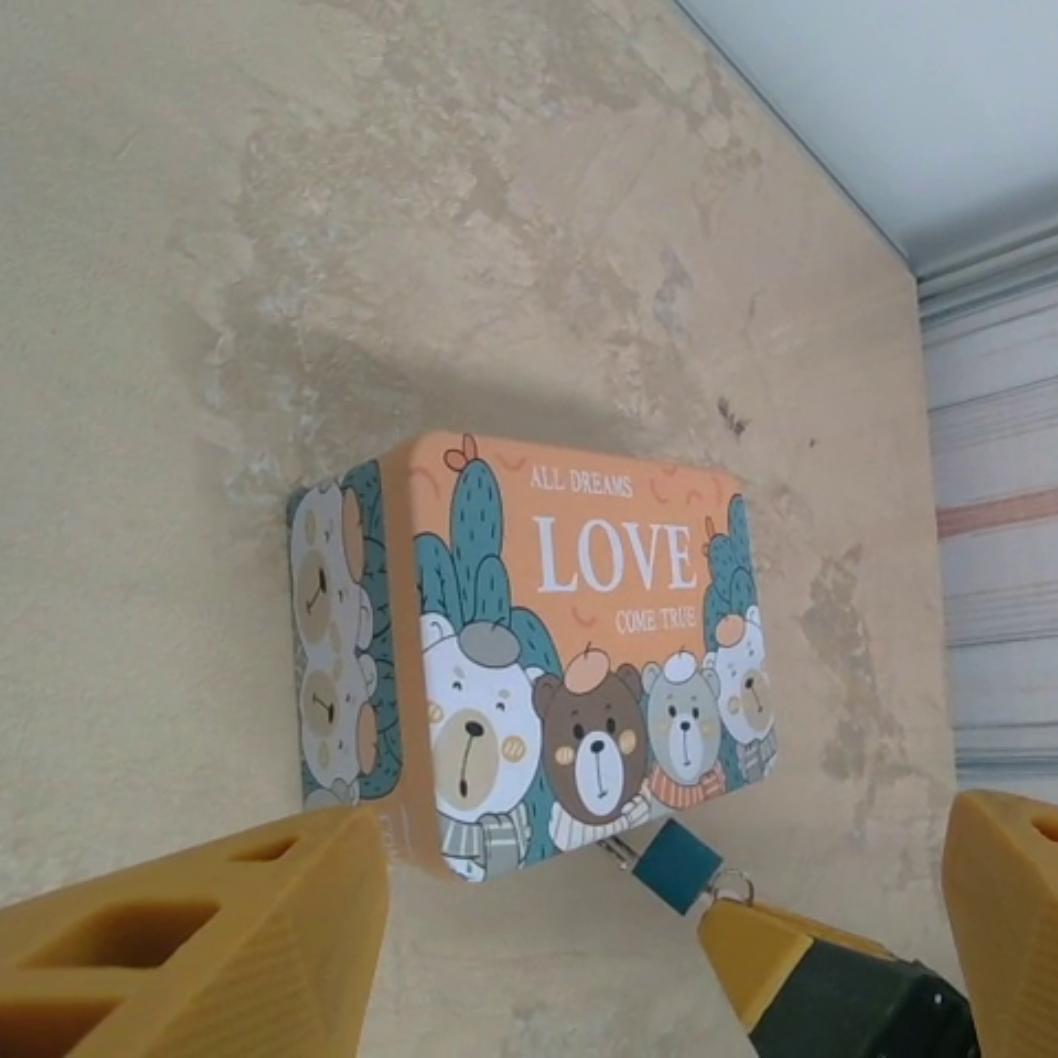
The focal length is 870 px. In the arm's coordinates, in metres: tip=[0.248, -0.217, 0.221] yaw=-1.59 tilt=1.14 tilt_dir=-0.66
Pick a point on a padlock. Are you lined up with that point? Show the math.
Padlock: pixel (675, 865)
Where the gripper would land if lowered vertically: (8, 844)
Error right in the image ≈ 0.202 m
Error up in the image ≈ -0.004 m
Image right, in the arm's axes = (cos(yaw), sin(yaw)) = (cos(-1.59), sin(-1.59)) = (-0.019, -1.000)
Image up, in the arm's axes = (-sin(yaw), cos(yaw)) = (1.000, -0.019)
Move = error right × image right + error up × image up = 0.202 × (-0.019, -1.000) + (-0.004) × (1.000, -0.019) = (-0.008, -0.202) m
Goal = tip + move = (0.248, -0.217) + (-0.008, -0.202) = (0.240, -0.419) m
Length of the move = √((-0.008)² + (-0.202)²) = 0.202 m
Lined up (within 0.02 m)? 0.202 ≥ 0.02, so no
